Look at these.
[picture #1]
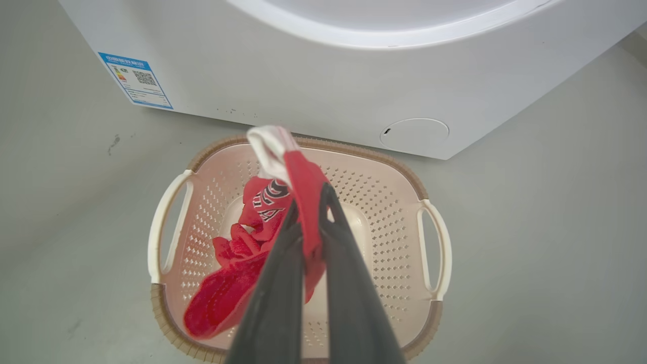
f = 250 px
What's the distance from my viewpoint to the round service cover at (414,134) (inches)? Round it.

17 in

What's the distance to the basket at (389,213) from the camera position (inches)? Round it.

15 in

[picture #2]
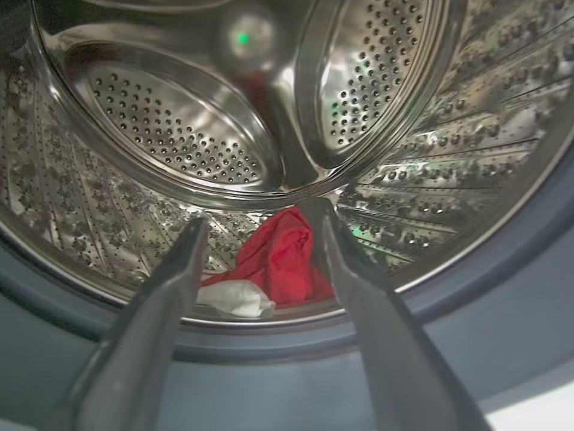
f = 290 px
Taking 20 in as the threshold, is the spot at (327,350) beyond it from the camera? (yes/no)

No

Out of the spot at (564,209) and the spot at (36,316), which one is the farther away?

The spot at (564,209)

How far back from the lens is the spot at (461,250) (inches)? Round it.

9 in

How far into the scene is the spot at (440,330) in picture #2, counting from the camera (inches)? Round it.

8 in

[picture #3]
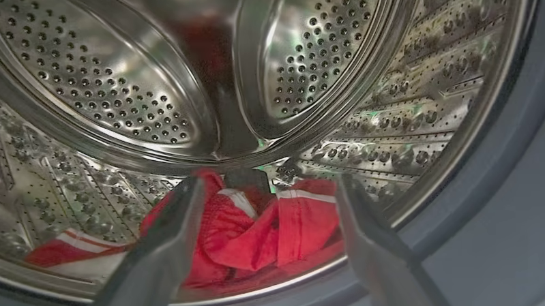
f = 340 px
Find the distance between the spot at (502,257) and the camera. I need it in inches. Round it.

6 in

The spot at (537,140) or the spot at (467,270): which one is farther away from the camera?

The spot at (467,270)

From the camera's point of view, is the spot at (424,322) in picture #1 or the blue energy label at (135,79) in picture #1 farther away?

The blue energy label at (135,79) in picture #1

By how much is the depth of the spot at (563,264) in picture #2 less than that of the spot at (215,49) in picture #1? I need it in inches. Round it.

6 in

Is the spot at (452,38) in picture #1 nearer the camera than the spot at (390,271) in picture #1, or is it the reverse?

The spot at (452,38) in picture #1

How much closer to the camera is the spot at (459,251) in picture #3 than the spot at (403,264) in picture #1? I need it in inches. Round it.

6 in

